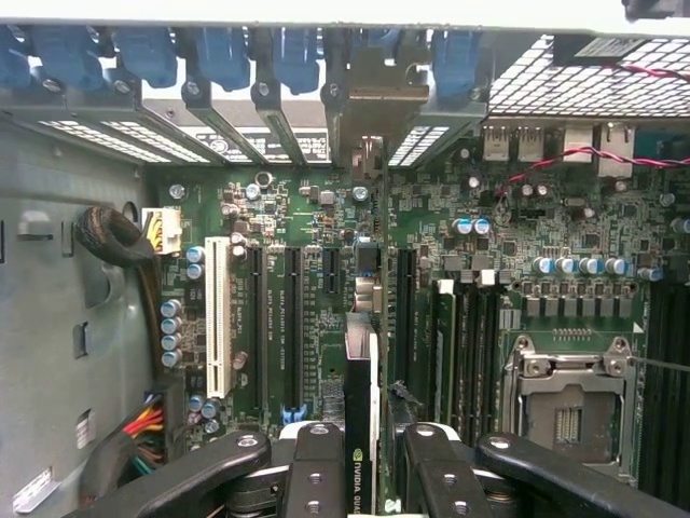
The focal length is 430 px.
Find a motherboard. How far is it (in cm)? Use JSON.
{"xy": [501, 280], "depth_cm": 21.7}
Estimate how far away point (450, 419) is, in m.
0.236
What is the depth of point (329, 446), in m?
0.100
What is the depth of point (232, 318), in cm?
23.6
